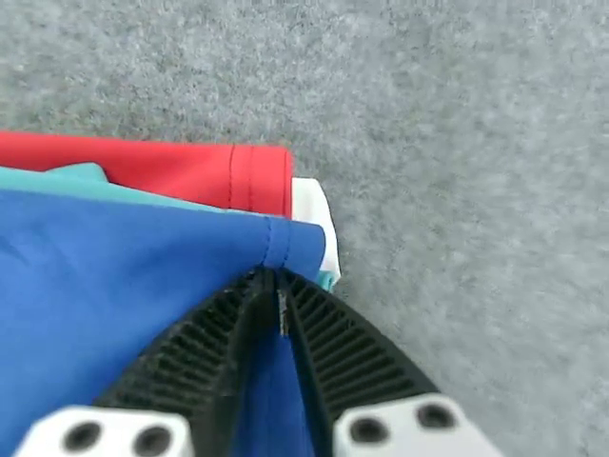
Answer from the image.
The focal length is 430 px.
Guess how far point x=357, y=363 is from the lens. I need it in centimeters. 9.4
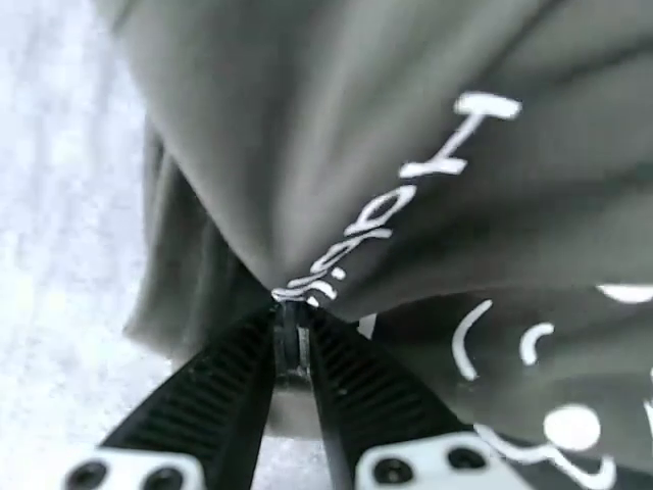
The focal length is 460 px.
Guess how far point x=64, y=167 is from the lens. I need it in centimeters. 10.2
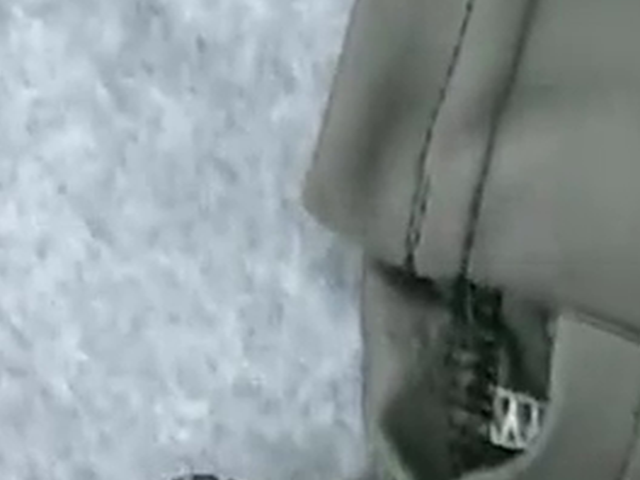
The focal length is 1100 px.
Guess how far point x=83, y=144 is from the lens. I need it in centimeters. 13.0
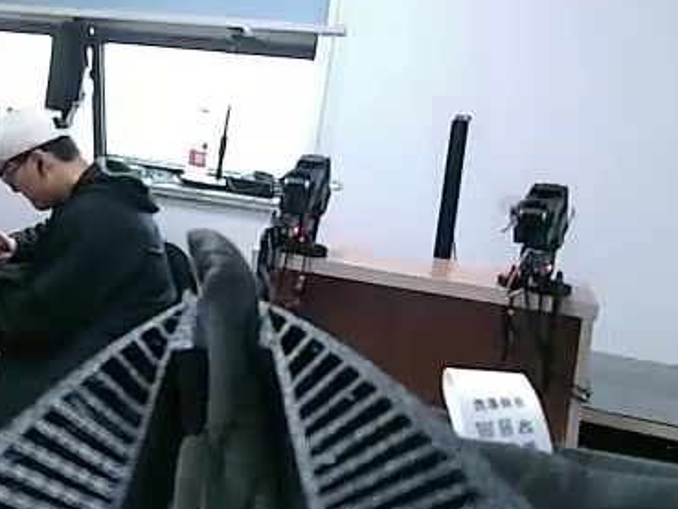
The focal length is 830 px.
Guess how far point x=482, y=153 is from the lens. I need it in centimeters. 215.0
